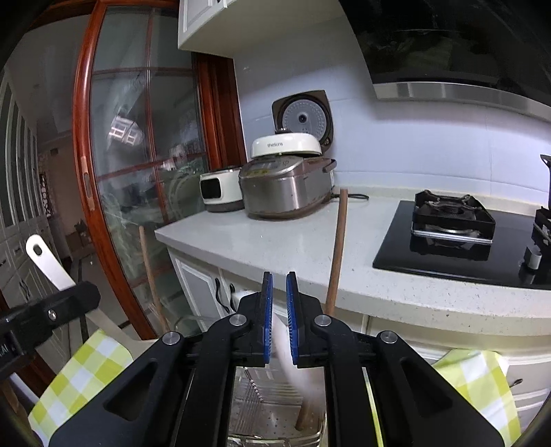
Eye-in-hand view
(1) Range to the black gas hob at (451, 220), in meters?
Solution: 0.336 meters
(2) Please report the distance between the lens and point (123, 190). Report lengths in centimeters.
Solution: 72.9 centimeters
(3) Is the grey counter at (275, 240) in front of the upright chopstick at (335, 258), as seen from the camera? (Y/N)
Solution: N
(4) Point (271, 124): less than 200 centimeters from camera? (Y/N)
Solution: Y
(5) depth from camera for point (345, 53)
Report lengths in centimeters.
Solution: 60.7 centimeters
